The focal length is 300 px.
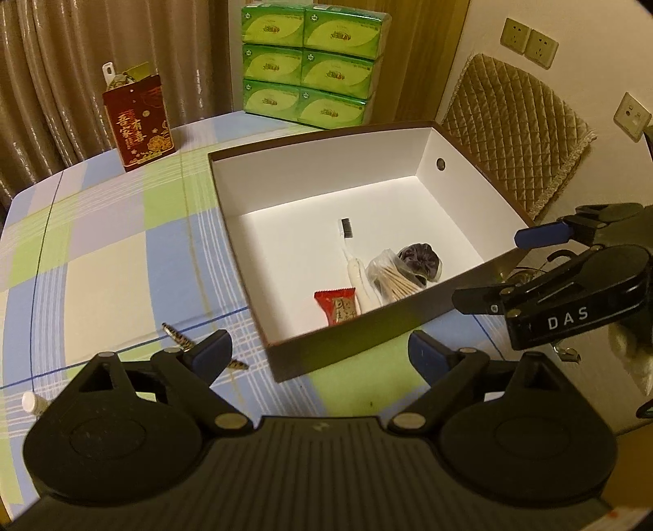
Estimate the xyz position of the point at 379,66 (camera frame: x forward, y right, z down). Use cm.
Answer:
(48.5, 11.1, -36.9)

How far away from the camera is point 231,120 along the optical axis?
574 millimetres

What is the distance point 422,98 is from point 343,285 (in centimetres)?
76.8

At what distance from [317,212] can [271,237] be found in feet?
0.263

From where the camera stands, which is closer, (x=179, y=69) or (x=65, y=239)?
(x=65, y=239)

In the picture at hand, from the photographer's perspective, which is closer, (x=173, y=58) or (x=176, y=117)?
(x=173, y=58)

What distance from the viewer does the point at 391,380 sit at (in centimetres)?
30.5

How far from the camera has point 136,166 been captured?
468 millimetres

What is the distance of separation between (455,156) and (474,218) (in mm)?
96

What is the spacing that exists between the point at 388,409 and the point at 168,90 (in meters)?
1.484

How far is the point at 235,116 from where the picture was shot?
0.586m

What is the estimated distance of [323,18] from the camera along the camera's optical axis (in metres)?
0.391

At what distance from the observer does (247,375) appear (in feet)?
0.977

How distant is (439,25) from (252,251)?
803 millimetres

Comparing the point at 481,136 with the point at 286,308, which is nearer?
the point at 286,308

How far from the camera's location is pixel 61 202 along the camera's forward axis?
41.0 cm

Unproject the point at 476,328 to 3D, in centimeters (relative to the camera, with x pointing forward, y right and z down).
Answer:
(34.7, 19.8, 8.5)

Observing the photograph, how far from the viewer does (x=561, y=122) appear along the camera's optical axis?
0.491 m

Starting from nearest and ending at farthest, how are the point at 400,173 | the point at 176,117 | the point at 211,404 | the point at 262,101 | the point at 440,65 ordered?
the point at 211,404, the point at 400,173, the point at 262,101, the point at 440,65, the point at 176,117

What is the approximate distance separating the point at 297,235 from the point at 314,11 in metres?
0.385

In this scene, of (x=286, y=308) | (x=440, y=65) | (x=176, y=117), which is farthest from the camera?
(x=176, y=117)

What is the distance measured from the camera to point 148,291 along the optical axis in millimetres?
340

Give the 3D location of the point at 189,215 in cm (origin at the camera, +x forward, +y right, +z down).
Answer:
(41.6, -19.3, -6.8)
